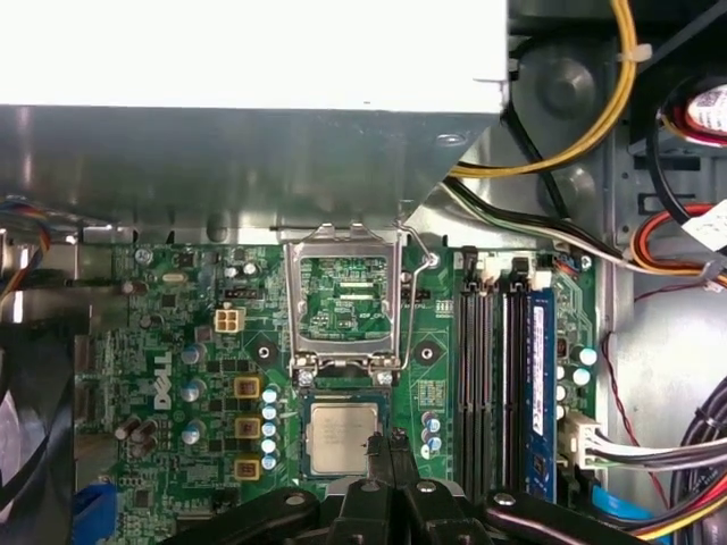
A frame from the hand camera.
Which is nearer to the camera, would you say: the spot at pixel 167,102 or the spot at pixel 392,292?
spot at pixel 167,102
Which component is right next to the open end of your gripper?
The square metal-topped processor is right next to the tips of my gripper.
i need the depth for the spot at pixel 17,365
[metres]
0.138
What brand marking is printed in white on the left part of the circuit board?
The word DELL is printed there in white.
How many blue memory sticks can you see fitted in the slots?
There is one blue memory stick fitted in the slots.
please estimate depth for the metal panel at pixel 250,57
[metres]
0.067
